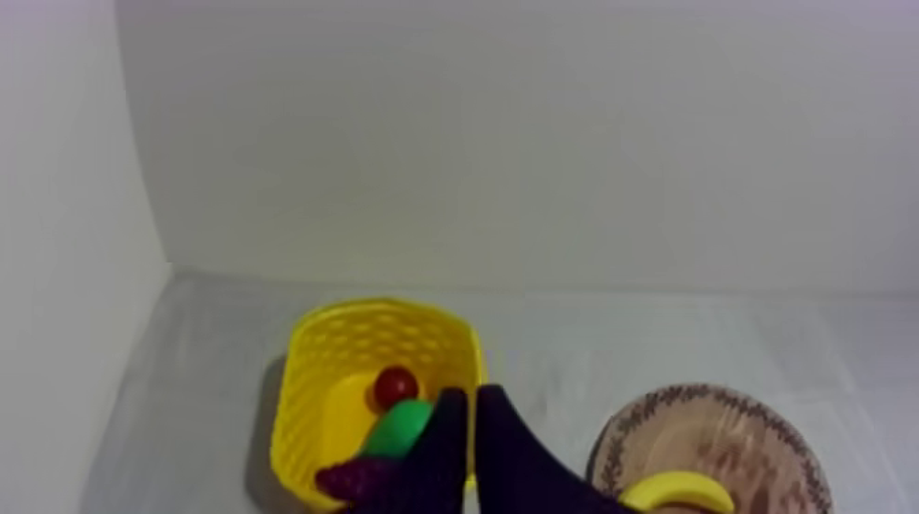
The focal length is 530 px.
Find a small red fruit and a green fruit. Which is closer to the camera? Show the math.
Small red fruit: at (397, 384), depth: about 55.5 cm
Green fruit: at (397, 431), depth: about 49.6 cm
Depths: 49.6 < 55.5
Closer: green fruit
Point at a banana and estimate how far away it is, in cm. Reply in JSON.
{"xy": [687, 488], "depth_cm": 48.1}
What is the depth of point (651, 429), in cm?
56.6
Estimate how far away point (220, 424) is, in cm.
53.6
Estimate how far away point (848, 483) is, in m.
0.497
